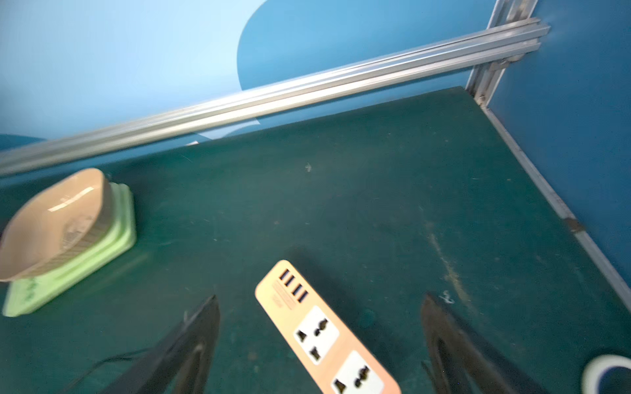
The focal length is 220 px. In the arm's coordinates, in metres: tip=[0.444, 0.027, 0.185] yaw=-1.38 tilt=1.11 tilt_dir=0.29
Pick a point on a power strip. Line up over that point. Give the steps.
Power strip: at (324, 335)
Where the gripper would land: (347, 337)
Error right in the picture ≈ -0.022 m
Error up in the picture ≈ 0.002 m
Picture right, in the arm's axes = (cos(yaw), sin(yaw)) = (cos(-1.38), sin(-1.38)) = (0.190, -0.982)
Picture up, in the arm's axes = (-sin(yaw), cos(yaw)) = (0.982, 0.190)
Move = error right × picture right + error up × picture up = -0.022 × (0.190, -0.982) + 0.002 × (0.982, 0.190) = (-0.002, 0.022) m
New position = tip + move = (0.444, 0.027) + (-0.002, 0.022) = (0.442, 0.049) m
Distance to move = √((-0.002)² + 0.022²) = 0.022 m
Lined up to begin with (within 0.02 m)? 0.022 ≥ 0.02, so no
